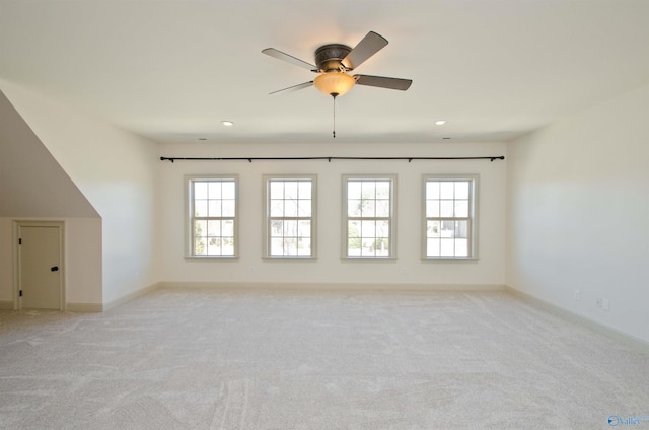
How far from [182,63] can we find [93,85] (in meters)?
1.22

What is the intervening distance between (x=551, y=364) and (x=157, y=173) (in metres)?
6.40

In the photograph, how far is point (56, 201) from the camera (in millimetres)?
3971

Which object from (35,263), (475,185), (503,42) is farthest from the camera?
(475,185)

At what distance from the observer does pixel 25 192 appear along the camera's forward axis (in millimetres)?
3850

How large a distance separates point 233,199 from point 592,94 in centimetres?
541

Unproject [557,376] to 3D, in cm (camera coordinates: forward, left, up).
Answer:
(258, -207, -144)

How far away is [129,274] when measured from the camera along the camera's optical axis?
15.6ft

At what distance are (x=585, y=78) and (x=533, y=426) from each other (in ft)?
10.1

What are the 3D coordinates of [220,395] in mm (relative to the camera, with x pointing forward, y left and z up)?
(2328, 835, -1445)

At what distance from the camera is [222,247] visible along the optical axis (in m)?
5.64

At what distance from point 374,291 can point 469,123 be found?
3.17 m

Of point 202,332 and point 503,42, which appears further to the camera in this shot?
point 202,332

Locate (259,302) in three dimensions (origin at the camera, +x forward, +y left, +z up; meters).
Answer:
(4.65, 1.05, -1.41)

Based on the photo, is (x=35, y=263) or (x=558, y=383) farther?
(x=35, y=263)

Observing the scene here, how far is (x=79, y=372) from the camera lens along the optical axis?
2.64 m

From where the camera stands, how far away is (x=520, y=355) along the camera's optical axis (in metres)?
2.95

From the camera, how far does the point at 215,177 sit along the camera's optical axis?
5.55 metres

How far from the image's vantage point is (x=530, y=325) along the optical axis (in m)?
3.75

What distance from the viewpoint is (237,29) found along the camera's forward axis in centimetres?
203

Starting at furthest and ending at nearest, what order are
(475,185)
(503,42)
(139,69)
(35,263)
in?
1. (475,185)
2. (35,263)
3. (139,69)
4. (503,42)

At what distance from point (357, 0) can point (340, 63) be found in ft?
1.55

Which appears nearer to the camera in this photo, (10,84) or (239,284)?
(10,84)
